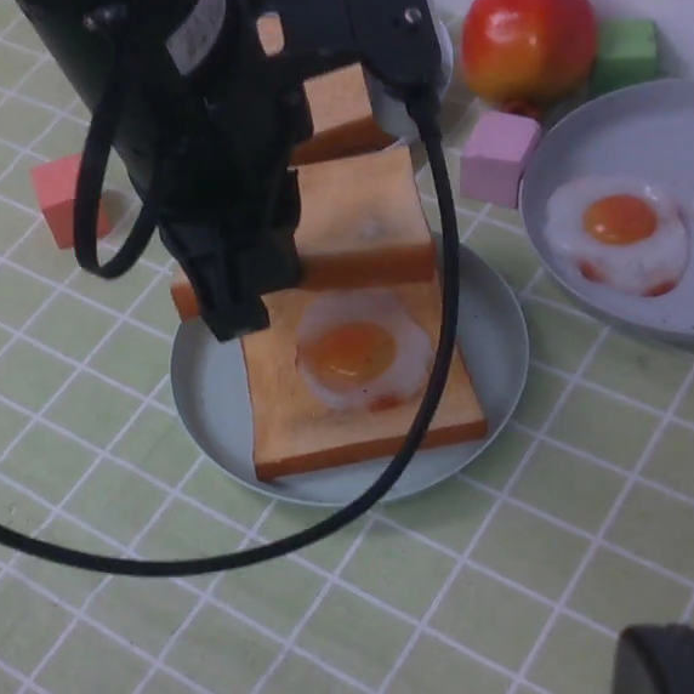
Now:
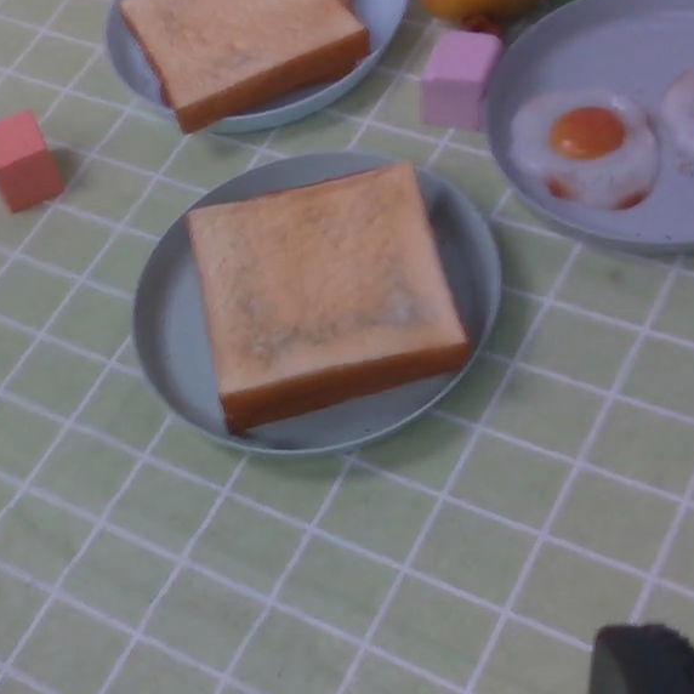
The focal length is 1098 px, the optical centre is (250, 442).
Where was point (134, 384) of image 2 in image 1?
[169, 422]
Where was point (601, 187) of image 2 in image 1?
[631, 273]
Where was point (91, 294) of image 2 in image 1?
[132, 332]
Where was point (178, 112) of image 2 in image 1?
hidden
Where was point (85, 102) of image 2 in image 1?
hidden
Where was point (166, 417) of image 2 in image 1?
[198, 458]
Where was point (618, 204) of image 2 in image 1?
[647, 291]
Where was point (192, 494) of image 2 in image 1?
[219, 533]
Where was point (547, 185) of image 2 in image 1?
[579, 266]
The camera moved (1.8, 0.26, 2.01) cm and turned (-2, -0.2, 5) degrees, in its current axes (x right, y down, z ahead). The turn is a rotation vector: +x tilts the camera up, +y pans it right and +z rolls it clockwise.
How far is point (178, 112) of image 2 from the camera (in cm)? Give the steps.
Same point in image 1: hidden, so can't triangulate
Depth by eye ~ 62.2 cm
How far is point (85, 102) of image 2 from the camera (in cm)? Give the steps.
Same point in image 1: hidden, so can't triangulate
Depth by eye ~ 69.2 cm
